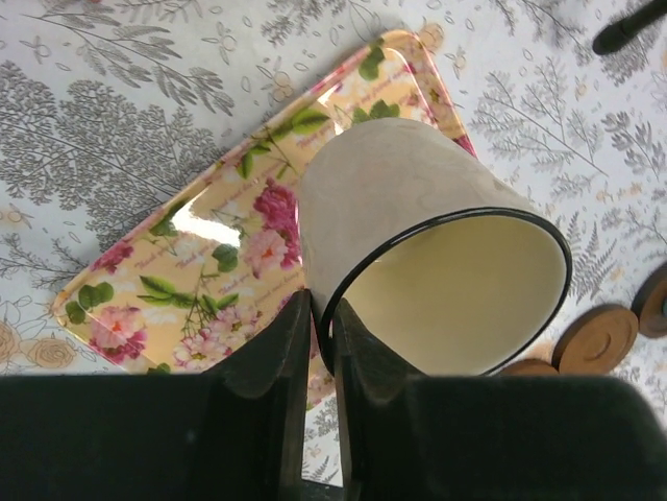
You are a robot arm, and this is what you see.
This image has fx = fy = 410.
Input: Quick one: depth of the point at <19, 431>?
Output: around 3.1 cm
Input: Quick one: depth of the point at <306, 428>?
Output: around 39.2 cm
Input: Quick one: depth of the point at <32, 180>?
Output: around 23.7 cm
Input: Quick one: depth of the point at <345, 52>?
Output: around 25.9 cm
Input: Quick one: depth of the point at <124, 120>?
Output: around 23.9 cm
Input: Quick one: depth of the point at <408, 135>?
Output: around 15.9 cm
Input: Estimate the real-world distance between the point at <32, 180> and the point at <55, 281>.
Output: around 6.8 cm
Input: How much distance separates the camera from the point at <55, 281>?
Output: around 26.5 cm
